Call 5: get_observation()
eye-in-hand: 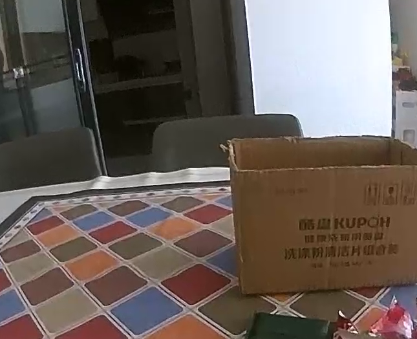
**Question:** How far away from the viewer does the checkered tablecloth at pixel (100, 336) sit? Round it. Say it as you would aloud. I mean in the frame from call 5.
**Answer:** forty centimetres

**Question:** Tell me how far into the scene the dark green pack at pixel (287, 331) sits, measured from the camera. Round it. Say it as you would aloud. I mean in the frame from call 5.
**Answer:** thirty-six centimetres

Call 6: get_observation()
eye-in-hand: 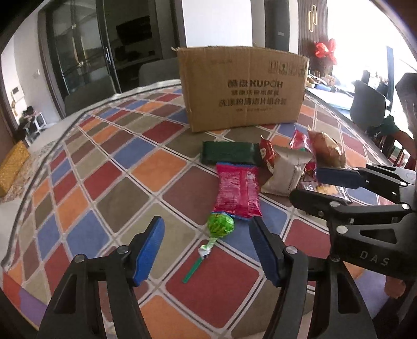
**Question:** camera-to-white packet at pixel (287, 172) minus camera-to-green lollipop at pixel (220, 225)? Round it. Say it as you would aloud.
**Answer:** two centimetres

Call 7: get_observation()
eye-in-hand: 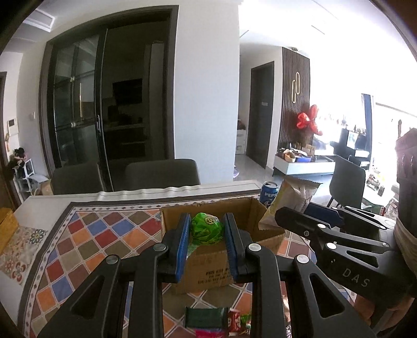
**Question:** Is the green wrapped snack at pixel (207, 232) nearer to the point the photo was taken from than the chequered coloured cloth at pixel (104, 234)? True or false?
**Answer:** true

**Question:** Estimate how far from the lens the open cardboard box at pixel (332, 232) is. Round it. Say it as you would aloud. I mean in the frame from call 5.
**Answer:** forty-one centimetres

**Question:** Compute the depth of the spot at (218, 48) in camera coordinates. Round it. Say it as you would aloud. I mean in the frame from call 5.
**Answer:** one hundred seventy-four centimetres

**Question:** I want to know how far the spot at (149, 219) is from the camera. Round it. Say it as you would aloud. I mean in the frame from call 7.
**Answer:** fifty-two centimetres

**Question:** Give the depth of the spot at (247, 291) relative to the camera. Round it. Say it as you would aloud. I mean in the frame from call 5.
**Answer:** forty-four centimetres

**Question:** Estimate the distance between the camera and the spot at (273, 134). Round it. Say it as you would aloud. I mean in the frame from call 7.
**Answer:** two hundred fifty-eight centimetres

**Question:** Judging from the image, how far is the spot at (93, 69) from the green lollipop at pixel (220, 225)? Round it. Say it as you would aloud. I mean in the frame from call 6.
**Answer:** three hundred fifty-nine centimetres

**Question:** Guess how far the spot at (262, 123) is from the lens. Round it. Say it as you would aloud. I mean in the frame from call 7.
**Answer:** three hundred eleven centimetres

